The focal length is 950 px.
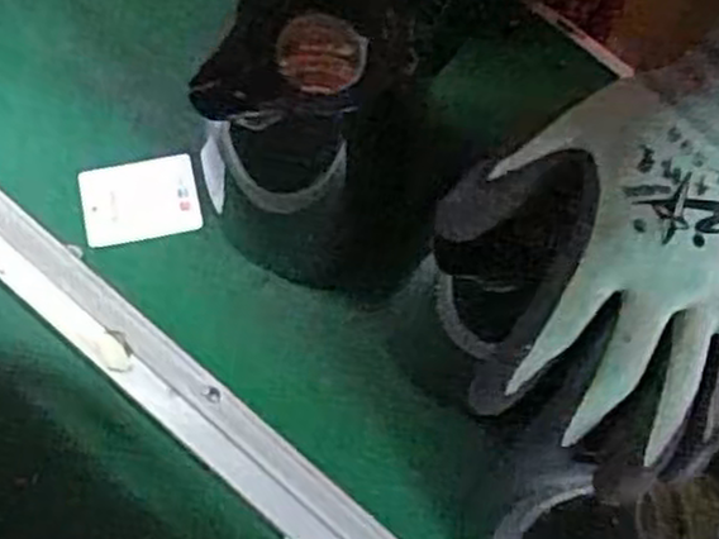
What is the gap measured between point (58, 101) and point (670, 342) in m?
0.411

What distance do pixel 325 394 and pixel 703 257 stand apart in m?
0.268

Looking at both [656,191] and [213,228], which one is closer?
[656,191]

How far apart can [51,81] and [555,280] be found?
1.248ft

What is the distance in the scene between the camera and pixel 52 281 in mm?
565

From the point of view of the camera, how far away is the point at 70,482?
531 millimetres

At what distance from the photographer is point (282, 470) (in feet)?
1.800

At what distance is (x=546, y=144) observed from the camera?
38.0 centimetres

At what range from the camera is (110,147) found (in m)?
0.596

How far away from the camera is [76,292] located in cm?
56.6

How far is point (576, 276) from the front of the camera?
36.4cm

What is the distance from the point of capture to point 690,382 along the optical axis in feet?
1.174

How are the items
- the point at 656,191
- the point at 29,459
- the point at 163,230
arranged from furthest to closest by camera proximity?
the point at 163,230 → the point at 29,459 → the point at 656,191

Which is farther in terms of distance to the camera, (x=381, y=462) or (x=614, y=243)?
(x=381, y=462)

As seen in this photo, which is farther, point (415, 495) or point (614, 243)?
point (415, 495)

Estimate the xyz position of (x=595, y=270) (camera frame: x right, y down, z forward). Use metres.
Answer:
(0.089, 0.000, 0.361)

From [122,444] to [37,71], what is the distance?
24.5cm

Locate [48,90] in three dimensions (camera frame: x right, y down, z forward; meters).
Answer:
(-0.198, -0.114, 0.603)

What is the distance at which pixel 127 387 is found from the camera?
557 mm

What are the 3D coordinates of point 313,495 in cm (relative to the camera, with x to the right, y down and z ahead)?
(-2.6, 12.9, 54.4)

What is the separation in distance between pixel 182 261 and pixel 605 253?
0.296 meters

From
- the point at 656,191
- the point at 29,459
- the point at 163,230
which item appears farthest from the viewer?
the point at 163,230

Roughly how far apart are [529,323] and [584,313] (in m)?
0.022
